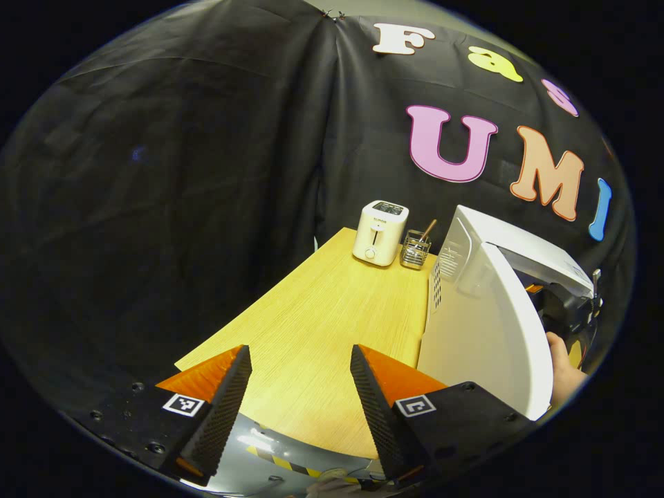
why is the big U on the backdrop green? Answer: It's pink/purple, not green.
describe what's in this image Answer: A fisheye view from a gripper with orange-and-black fingers shows a wooden tabletop with a toaster, a small wire holder and a large white boxy object, in front of a black backdrop with colorful letters.
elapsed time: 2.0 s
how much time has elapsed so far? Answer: 2.0 s have elapsed.
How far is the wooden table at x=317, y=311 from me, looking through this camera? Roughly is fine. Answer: That's 0.41 metres.
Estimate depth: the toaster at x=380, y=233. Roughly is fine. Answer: 0.56 metres.
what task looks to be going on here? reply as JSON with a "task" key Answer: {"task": "unclear, possibly a kitchen demo with a handheld gripper at a tabletop"}
